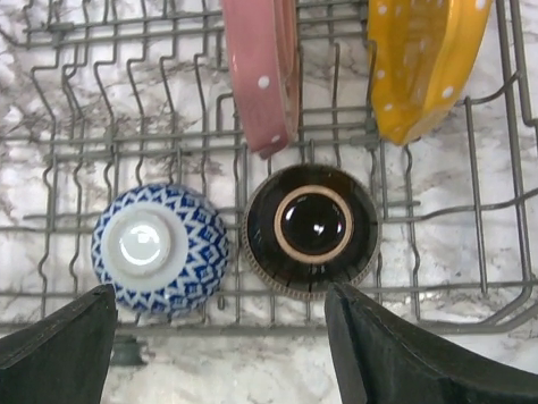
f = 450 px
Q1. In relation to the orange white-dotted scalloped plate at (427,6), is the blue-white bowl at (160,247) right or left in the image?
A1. left

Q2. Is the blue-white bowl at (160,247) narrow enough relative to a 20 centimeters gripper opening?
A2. yes

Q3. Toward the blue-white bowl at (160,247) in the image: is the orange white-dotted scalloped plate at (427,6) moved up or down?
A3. down

